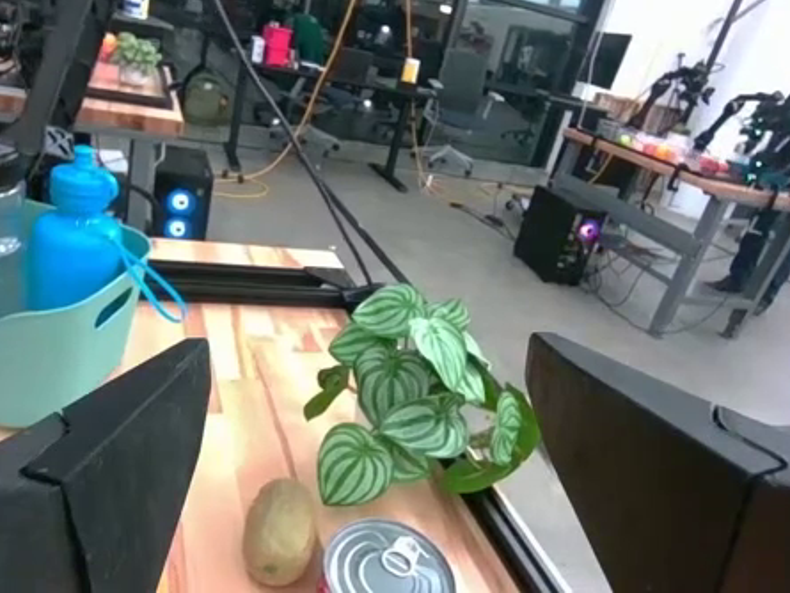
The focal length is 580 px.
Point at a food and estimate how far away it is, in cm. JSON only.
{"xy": [281, 537], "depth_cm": 36.3}
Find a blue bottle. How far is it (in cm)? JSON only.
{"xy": [75, 237], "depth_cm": 46.6}
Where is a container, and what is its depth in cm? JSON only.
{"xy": [384, 558], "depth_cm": 37.5}
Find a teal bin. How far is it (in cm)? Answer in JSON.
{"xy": [55, 350], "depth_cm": 42.0}
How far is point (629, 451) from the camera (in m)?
0.08
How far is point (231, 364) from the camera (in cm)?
58.7
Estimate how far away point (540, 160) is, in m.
5.63
